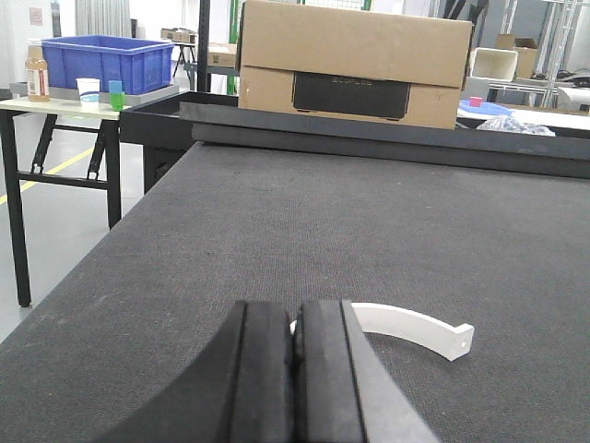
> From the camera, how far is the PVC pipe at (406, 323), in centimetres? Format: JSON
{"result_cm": 38.1}
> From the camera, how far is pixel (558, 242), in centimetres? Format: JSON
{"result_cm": 62.3}
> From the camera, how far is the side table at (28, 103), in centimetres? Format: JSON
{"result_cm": 136.2}
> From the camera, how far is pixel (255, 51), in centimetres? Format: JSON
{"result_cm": 92.0}
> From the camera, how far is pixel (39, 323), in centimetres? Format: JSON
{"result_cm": 36.7}
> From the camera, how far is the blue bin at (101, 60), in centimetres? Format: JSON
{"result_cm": 145.0}
